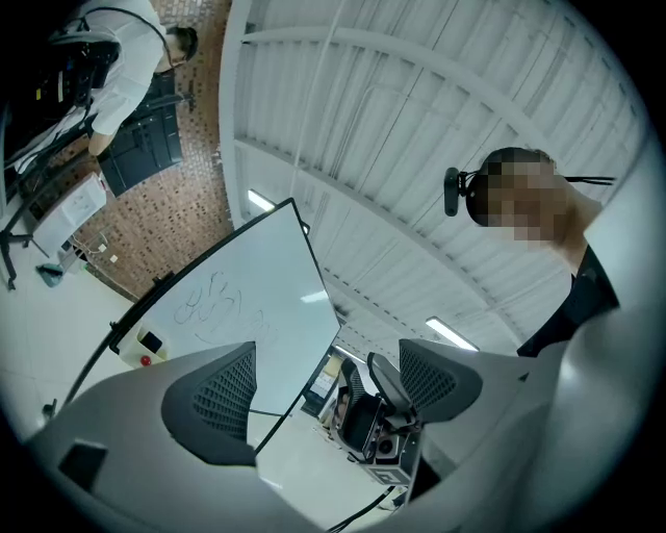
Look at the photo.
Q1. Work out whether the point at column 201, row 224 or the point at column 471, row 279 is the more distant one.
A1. The point at column 201, row 224

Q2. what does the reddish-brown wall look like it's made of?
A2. it looks like it's made of brick.

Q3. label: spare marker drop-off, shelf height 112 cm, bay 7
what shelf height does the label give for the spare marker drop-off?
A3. 112 cm

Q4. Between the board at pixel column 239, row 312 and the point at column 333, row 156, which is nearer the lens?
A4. The board at pixel column 239, row 312

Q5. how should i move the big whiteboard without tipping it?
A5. hold it by the frame with both hands and roll or slide it slowly.

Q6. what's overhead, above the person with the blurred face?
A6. a white ridged ceiling with beams

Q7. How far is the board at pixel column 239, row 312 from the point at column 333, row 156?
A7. 1.80 m

